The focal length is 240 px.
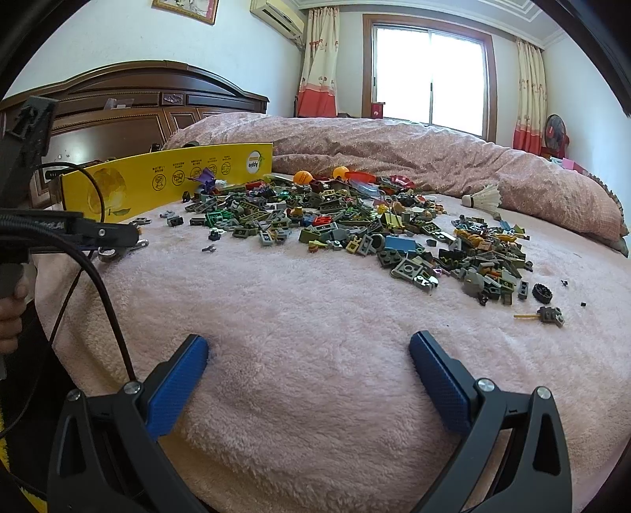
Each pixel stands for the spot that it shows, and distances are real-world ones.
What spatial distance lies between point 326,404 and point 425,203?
36.4 centimetres

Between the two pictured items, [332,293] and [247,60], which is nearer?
[332,293]

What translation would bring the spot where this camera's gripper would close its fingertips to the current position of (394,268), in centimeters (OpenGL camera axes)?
(6.1, 3.3, -3.9)

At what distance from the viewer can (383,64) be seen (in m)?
2.043

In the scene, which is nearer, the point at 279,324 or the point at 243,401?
the point at 243,401

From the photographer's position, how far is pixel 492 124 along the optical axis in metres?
1.780

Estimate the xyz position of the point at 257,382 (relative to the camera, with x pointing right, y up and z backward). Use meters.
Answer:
(-0.020, -0.047, -0.088)

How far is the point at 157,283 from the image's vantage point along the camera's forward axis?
138mm

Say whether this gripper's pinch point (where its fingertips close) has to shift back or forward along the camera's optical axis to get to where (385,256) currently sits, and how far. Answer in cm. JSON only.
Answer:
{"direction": "forward", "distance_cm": 4.5}

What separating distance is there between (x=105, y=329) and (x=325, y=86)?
2786 mm

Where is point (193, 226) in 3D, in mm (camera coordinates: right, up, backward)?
(-120, 39, -230)

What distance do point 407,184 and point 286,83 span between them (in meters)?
2.439

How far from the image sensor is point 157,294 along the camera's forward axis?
0.128 meters

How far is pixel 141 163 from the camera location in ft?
0.882

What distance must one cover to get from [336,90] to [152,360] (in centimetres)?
293.6

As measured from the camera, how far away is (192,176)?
37.2 cm

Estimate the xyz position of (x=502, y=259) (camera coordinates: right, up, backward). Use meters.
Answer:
(0.179, 0.005, -0.171)

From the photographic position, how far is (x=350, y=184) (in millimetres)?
477

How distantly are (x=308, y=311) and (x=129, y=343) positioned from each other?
98 mm

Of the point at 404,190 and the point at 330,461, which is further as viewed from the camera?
the point at 404,190

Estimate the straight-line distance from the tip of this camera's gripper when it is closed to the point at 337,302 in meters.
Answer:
0.022

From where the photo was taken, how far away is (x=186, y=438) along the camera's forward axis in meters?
0.065

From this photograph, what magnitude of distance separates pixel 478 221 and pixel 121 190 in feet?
1.744

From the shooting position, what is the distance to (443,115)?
2.068 meters

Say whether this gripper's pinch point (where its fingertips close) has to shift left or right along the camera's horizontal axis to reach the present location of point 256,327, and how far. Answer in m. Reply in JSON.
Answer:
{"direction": "left", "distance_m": 0.026}

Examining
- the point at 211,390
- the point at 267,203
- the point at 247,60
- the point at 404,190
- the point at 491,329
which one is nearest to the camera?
the point at 211,390

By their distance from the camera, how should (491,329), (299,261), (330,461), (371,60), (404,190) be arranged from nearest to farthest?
(330,461)
(491,329)
(299,261)
(404,190)
(371,60)
